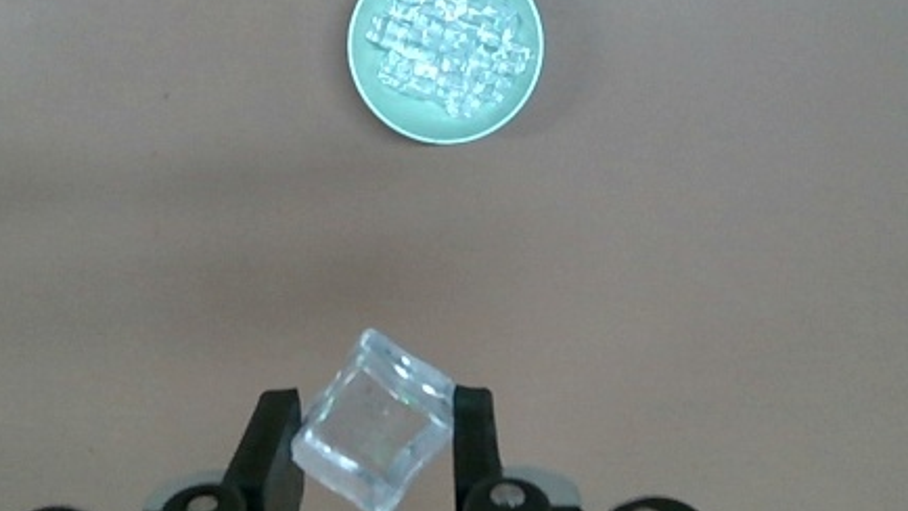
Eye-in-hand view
Width across the ice at (383, 417), please. Answer: 3 centimetres.
Estimate the distance that separates the pale green bowl at (415, 118) and the ice at (383, 417). Answer: 42 centimetres.
